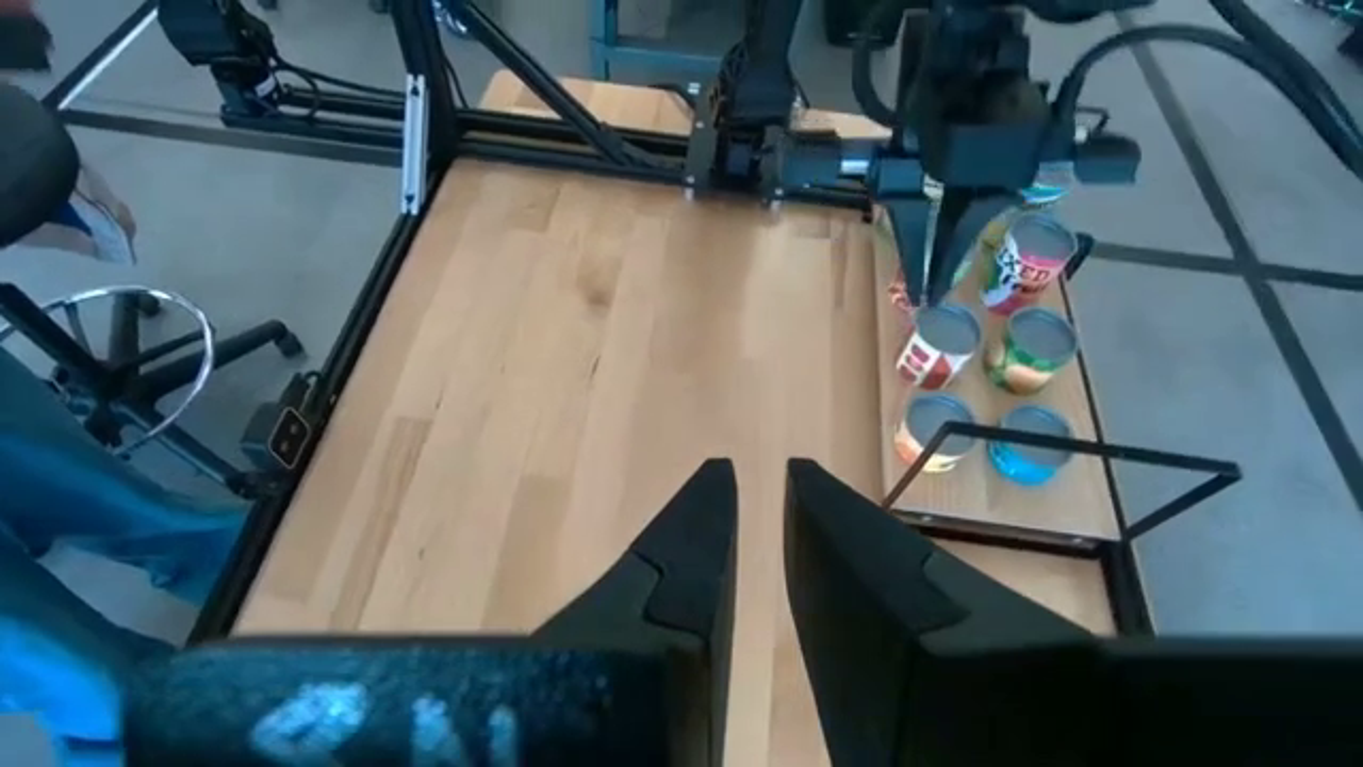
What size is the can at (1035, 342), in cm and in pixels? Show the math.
True size ≈ 8.5 cm
Opposite edges: (995, 384), (1061, 317)
Apparent size = sqrt((1061 - 995)^2 + (384 - 317)^2) = 94 px
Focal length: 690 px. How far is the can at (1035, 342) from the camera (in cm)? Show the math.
Depth = focal length * true size / apparent size = 690 * 8.5 / 94 = 62.4 cm
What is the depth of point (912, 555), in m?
0.07
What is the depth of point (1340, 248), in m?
2.24
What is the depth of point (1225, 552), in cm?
159.1
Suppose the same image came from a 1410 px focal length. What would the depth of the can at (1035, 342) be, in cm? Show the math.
Depth = focal length * true size / apparent size = 1410 * 8.5 / 94 = 127.5 cm
